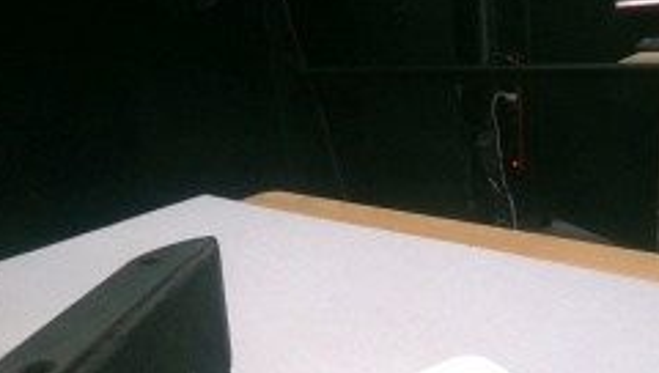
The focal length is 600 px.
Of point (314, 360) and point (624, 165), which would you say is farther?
point (624, 165)

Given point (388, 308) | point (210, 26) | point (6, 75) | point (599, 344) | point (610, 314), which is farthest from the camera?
point (210, 26)

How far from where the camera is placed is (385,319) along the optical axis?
42.1 cm

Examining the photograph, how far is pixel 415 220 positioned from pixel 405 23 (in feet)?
3.730

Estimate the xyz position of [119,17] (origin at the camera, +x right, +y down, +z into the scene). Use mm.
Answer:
(-308, -251, 975)

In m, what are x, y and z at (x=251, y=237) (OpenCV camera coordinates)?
(-0.077, 0.053, 0.631)

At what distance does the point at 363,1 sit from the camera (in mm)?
1710

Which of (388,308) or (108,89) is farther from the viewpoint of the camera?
(108,89)

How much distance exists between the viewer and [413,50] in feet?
5.566

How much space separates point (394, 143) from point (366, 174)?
123mm

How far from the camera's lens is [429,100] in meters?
1.737

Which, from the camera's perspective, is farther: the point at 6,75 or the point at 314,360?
the point at 6,75

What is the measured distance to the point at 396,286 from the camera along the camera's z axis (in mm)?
469

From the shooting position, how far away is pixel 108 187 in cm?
97.2

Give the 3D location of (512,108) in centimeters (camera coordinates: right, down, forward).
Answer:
(70.2, -30.2, 223.3)

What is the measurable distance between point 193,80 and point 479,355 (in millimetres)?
835

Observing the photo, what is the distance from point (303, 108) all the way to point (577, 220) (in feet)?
3.974

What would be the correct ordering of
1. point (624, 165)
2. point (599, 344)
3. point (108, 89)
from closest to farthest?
point (599, 344), point (108, 89), point (624, 165)

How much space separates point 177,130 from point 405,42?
0.851 metres

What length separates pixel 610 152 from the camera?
2074 mm

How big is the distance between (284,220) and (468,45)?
4.387 feet

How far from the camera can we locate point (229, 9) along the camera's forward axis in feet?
3.673

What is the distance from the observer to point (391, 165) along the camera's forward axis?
5.975ft
